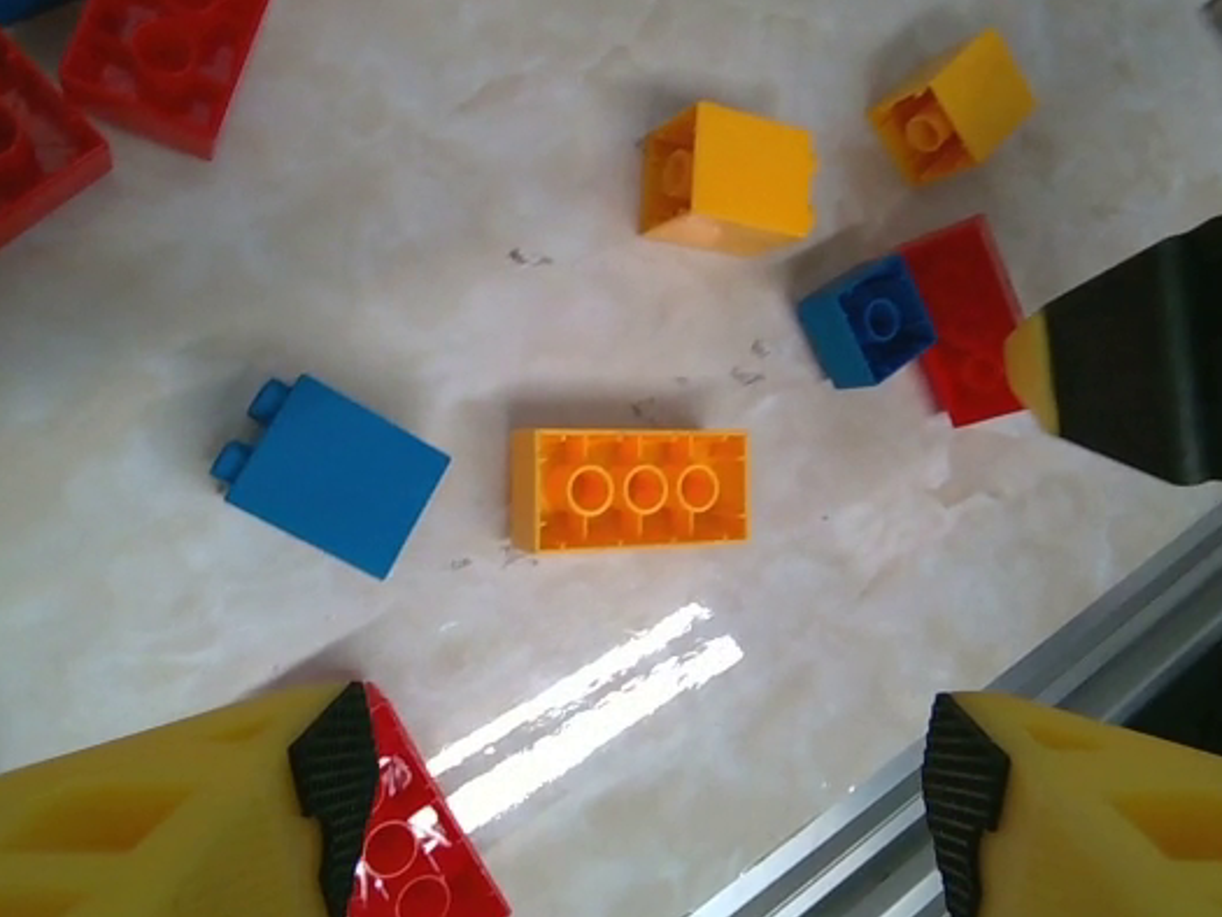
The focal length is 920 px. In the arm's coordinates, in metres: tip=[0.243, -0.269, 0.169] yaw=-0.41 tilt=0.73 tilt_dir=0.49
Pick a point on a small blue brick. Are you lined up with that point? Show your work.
Small blue brick: pixel (336, 473)
Going straight down, the gripper lands at: (349, 585)
Error right in the image ≈ -0.010 m
Error up in the image ≈ 0.027 m
Image right, in the arm's axes = (cos(yaw), sin(yaw)) = (cos(-0.41), sin(-0.41)) = (0.917, -0.399)
Image up, in the arm's axes = (-sin(yaw), cos(yaw)) = (0.399, 0.917)
Move = error right × image right + error up × image up = -0.010 × (0.917, -0.399) + 0.027 × (0.399, 0.917) = (0.002, 0.029) m
New position = tip + move = (0.243, -0.269) + (0.002, 0.029) = (0.245, -0.240) m
Distance to move = √(0.002² + 0.029²) = 0.029 m
Lined up (within 0.02 m)? 0.029 ≥ 0.02, so no
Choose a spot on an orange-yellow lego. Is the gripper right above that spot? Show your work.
Orange-yellow lego: pixel (594, 489)
Going straight down, the gripper lands at: (349, 585)
Error right in the image ≈ 0.058 m
Error up in the image ≈ 0.024 m
Image right, in the arm's axes = (cos(yaw), sin(yaw)) = (cos(-0.41), sin(-0.41)) = (0.917, -0.399)
Image up, in the arm's axes = (-sin(yaw), cos(yaw)) = (0.399, 0.917)
Move = error right × image right + error up × image up = 0.058 × (0.917, -0.399) + 0.024 × (0.399, 0.917) = (0.063, -0.001) m
New position = tip + move = (0.243, -0.269) + (0.063, -0.001) = (0.306, -0.270) m
Distance to move = √(0.063² + (-0.001)²) = 0.063 m
Lined up (within 0.02 m)? 0.063 ≥ 0.02, so no
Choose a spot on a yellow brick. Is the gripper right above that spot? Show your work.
Yellow brick: pixel (729, 171)
Going straight down, the gripper lands at: (349, 585)
Error right in the image ≈ 0.090 m
Error up in the image ≈ 0.111 m
Image right, in the arm's axes = (cos(yaw), sin(yaw)) = (cos(-0.41), sin(-0.41)) = (0.917, -0.399)
Image up, in the arm's axes = (-sin(yaw), cos(yaw)) = (0.399, 0.917)
Move = error right × image right + error up × image up = 0.090 × (0.917, -0.399) + 0.111 × (0.399, 0.917) = (0.127, 0.066) m
New position = tip + move = (0.243, -0.269) + (0.127, 0.066) = (0.370, -0.203) m
Distance to move = √(0.127² + 0.066²) = 0.143 m
Lined up (within 0.02 m)? 0.143 ≥ 0.02, so no
